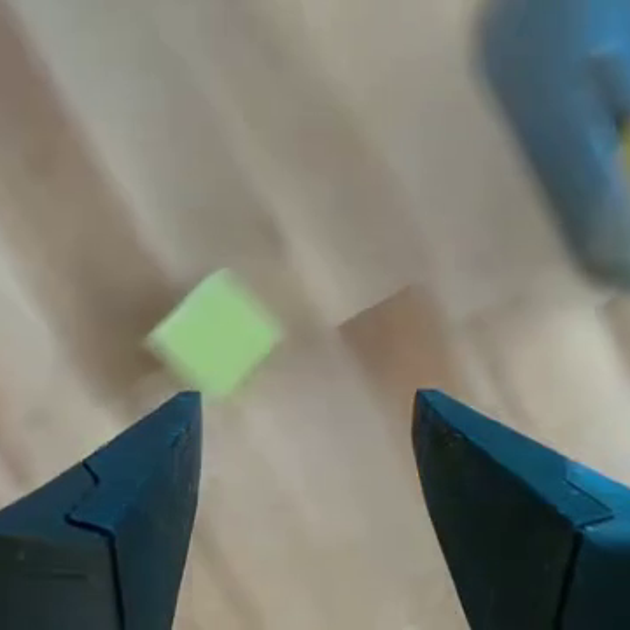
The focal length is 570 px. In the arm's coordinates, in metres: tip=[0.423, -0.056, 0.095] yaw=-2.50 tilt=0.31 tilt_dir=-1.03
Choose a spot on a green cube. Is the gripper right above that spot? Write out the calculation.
Green cube: at (216, 333)
Going straight down, the gripper lands at: (279, 352)
Offset right in the picture ≈ -0.022 m
Offset up in the picture ≈ 0.009 m
Picture right, in the arm's axes = (cos(yaw), sin(yaw)) = (cos(-2.50), sin(-2.50)) = (-0.801, -0.598)
Picture up, in the arm's axes = (-sin(yaw), cos(yaw)) = (0.598, -0.801)
Move = offset right × picture right + offset up × picture up = -0.022 × (-0.801, -0.598) + 0.009 × (0.598, -0.801) = (0.023, 0.006) m
Goal = tip + move = (0.423, -0.056) + (0.023, 0.006) = (0.446, -0.050) m
Distance to move = √(0.023² + 0.006²) = 0.024 m
Lined up (within 0.02 m)? 0.024 ≥ 0.02, so no
